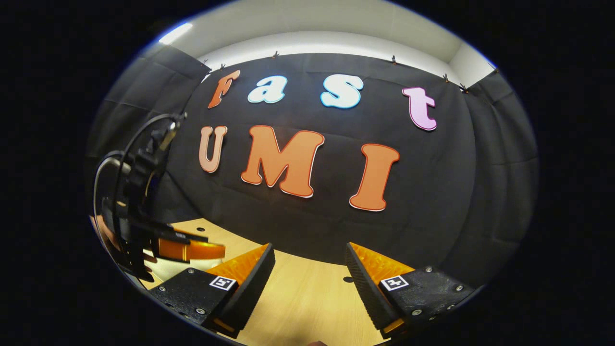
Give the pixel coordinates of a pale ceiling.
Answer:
(312, 24)

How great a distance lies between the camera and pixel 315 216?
0.636 metres

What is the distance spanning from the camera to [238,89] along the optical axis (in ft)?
2.382

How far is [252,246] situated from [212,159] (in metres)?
0.587

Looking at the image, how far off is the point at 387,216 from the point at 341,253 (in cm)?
28.5

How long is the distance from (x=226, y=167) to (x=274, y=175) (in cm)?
30.3

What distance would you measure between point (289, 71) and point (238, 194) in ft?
2.600

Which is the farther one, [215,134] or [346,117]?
[215,134]

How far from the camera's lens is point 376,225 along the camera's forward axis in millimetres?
575

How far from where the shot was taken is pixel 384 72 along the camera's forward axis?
52.7 cm

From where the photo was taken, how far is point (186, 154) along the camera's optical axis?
0.832 metres

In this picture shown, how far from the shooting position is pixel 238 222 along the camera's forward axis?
744 millimetres

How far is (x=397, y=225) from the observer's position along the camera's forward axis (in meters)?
0.553

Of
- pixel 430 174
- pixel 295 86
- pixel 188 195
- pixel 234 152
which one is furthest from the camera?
pixel 188 195

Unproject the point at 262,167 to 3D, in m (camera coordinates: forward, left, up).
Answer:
(0.681, 0.214, 0.049)

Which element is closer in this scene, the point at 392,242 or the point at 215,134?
the point at 392,242

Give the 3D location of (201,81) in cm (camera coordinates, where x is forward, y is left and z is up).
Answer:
(84.5, 94.1, 94.2)

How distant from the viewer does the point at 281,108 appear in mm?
656
